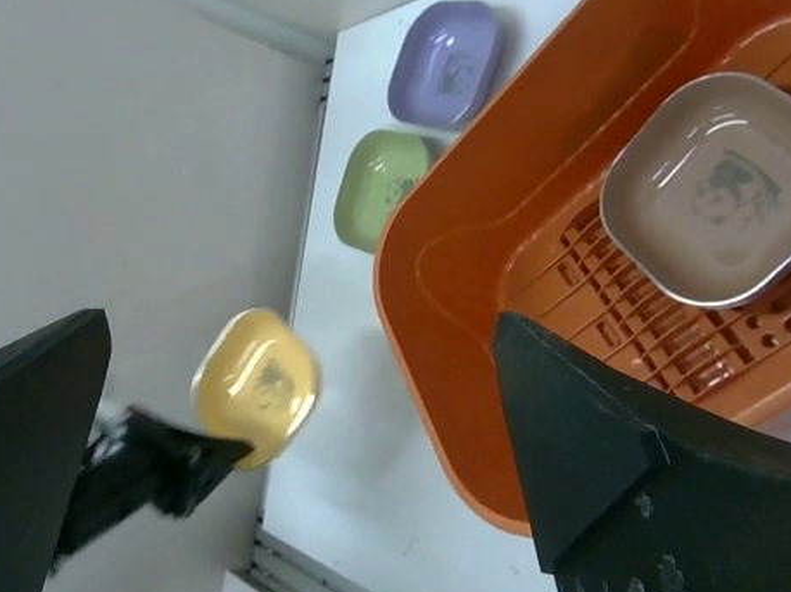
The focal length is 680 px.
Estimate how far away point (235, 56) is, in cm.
95.8
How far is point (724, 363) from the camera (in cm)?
47.4
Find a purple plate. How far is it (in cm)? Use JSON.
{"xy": [444, 69], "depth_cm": 78.9}
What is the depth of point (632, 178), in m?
0.518
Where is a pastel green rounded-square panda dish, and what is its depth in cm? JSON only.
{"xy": [387, 161], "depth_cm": 83.0}
